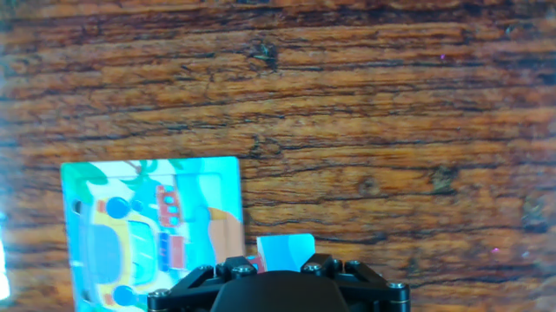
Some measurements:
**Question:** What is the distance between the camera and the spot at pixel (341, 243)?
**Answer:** Its depth is about 0.332 metres.

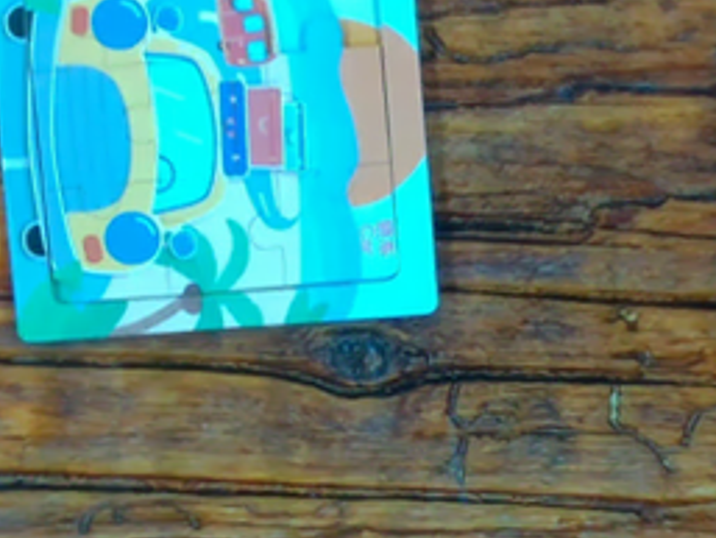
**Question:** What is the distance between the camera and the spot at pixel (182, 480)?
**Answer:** Its depth is about 0.458 metres.

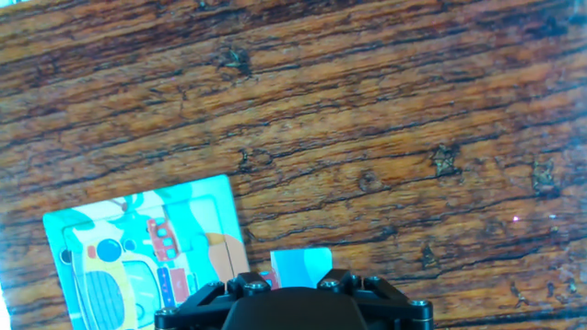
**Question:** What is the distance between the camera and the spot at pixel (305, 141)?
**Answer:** Its depth is about 0.326 metres.

